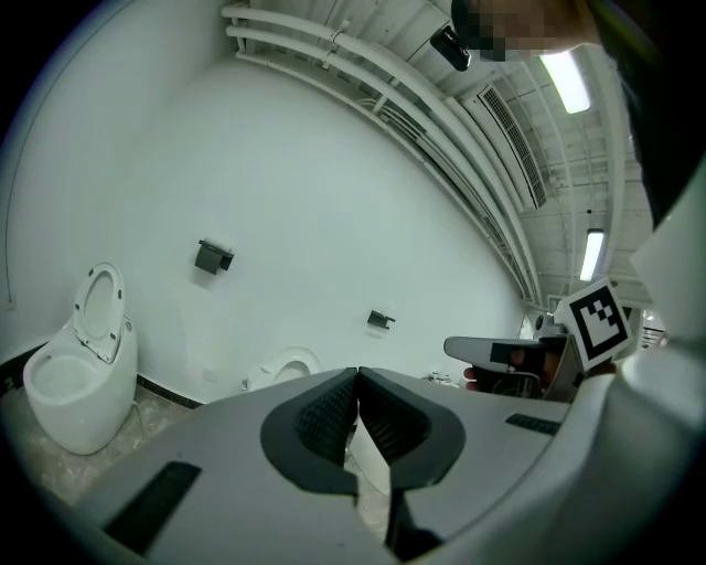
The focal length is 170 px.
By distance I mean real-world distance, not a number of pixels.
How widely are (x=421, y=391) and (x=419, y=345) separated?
1.58 m

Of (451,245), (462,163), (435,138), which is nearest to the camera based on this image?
(435,138)

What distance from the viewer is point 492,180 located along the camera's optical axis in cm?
110.7

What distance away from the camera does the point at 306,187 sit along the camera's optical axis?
3.070ft

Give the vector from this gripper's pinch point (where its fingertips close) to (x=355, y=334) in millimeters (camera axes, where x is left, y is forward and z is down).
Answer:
(12, 1062, 312)

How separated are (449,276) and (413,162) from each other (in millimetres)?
1154

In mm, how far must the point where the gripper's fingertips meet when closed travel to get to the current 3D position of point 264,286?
950

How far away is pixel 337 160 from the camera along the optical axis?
1.00 meters

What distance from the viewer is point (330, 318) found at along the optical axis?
1080 millimetres

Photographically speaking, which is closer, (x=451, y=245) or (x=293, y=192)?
(x=293, y=192)

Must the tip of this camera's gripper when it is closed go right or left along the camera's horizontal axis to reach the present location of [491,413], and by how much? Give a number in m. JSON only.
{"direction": "right", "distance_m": 0.045}

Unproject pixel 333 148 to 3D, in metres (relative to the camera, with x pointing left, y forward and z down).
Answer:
(0.158, 0.977, -0.953)

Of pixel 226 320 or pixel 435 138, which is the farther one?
pixel 435 138

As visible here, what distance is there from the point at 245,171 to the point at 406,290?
1.40 metres

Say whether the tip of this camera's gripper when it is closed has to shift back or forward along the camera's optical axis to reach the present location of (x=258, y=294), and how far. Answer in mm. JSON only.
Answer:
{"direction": "forward", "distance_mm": 771}

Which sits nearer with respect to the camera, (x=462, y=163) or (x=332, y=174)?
(x=332, y=174)

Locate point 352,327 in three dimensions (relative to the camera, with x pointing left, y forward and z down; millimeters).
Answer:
(27, 1155, 303)

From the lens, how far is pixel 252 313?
2.858ft

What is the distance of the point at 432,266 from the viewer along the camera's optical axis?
145.2 centimetres

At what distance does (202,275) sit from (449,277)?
198.7cm

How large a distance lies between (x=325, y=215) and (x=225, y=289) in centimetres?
74.4

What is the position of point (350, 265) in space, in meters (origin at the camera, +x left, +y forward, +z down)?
(0.040, 1.110, -0.126)

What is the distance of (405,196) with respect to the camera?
4.153 feet

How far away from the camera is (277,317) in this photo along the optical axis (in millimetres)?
935

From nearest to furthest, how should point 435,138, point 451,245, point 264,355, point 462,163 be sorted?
point 264,355 → point 435,138 → point 462,163 → point 451,245

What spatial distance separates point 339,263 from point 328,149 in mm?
806

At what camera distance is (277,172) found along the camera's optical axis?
0.85 metres
